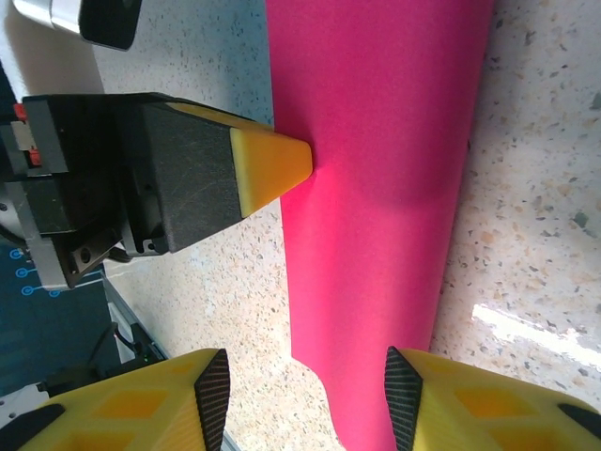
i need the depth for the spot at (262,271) 24.5 centimeters
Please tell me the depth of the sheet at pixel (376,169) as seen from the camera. 13.4 centimeters
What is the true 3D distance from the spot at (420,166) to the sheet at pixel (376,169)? 1.8 centimeters
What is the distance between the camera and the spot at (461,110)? 11.3 centimeters
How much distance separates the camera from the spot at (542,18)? 9.9 centimeters
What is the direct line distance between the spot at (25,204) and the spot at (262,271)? 14.6 centimeters
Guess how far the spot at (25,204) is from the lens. 12.0 centimeters
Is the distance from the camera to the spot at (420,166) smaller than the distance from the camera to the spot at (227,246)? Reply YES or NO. YES
